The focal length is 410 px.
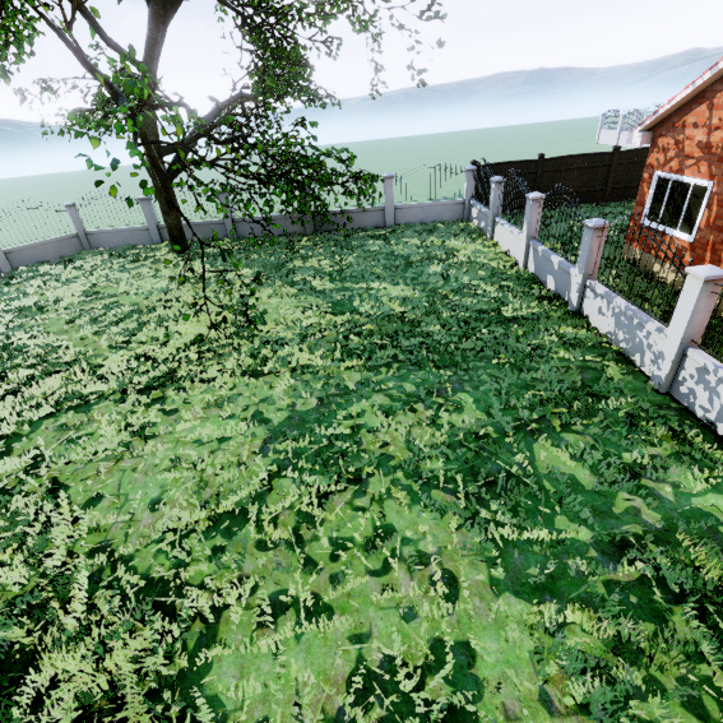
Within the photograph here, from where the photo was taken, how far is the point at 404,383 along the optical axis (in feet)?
28.6

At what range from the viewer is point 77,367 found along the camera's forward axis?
1033cm

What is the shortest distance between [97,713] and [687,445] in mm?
8639

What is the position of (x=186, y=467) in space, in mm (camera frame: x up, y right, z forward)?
(-1831, -3025, 7005)

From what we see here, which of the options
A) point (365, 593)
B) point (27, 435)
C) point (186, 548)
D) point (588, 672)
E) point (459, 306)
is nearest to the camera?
point (588, 672)

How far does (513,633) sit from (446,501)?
181 centimetres

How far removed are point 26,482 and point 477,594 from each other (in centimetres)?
764

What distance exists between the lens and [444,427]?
744 cm

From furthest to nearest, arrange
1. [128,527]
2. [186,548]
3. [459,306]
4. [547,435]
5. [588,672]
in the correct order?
[459,306] → [547,435] → [128,527] → [186,548] → [588,672]

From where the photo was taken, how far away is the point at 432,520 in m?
5.89

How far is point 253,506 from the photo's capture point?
625 cm

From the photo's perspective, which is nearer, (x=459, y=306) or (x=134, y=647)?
(x=134, y=647)

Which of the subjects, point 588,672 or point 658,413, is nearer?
point 588,672

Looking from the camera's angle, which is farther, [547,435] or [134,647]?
[547,435]

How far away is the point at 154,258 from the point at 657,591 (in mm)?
19353

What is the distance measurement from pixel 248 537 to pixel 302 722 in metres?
2.39

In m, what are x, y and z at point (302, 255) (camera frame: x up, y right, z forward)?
(4.33, -2.40, 16.63)

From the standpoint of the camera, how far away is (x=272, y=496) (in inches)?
255

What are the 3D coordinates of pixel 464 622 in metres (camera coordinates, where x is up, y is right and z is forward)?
(-3.04, 1.20, 4.78)

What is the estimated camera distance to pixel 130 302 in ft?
45.8

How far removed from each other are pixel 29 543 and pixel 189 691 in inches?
135

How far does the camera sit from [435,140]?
5799 cm

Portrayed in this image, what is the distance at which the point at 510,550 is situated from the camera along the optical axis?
546cm
